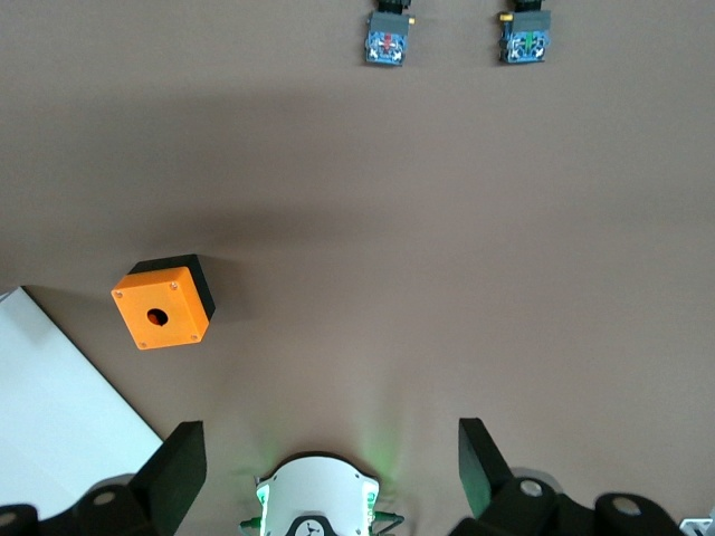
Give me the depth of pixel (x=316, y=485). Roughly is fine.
607 millimetres
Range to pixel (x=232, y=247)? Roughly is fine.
481 millimetres
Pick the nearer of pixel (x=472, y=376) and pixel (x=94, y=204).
Pixel (x=94, y=204)
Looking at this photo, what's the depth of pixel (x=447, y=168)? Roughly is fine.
445 millimetres
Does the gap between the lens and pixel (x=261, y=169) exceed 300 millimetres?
Yes
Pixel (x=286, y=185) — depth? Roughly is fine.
449 millimetres
